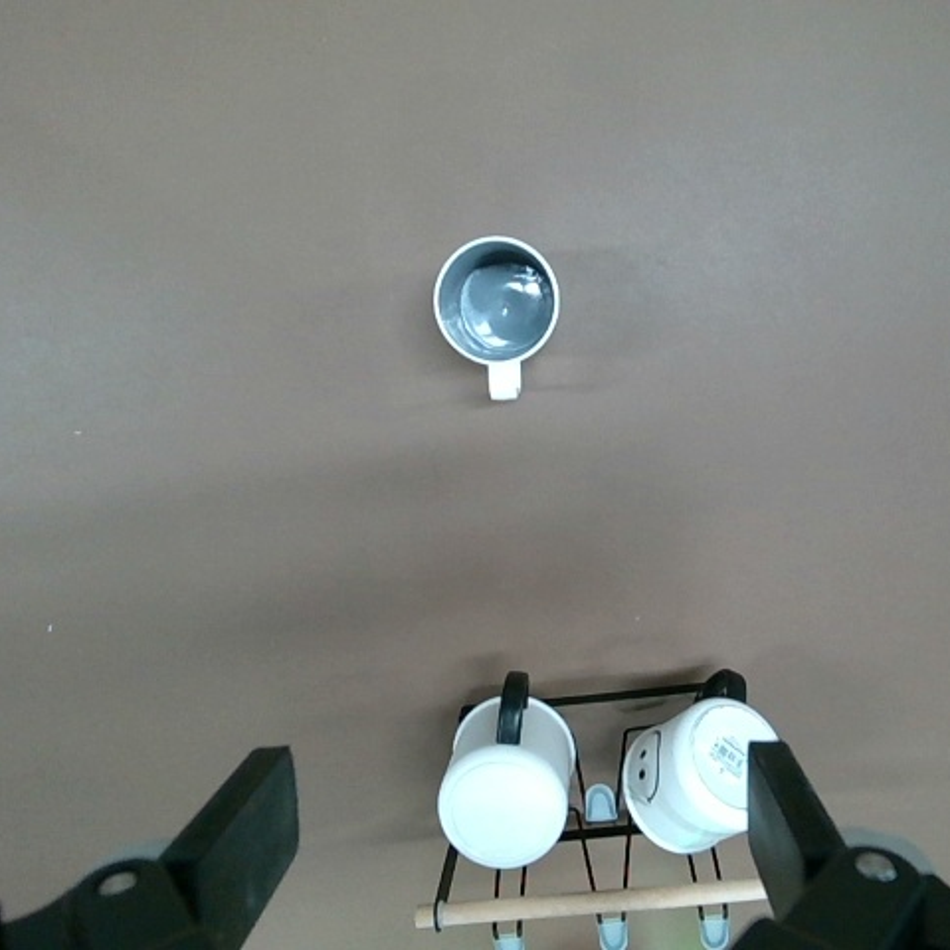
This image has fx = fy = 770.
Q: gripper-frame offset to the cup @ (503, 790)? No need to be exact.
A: Move 3 centimetres to the left, 15 centimetres down and 26 centimetres forward.
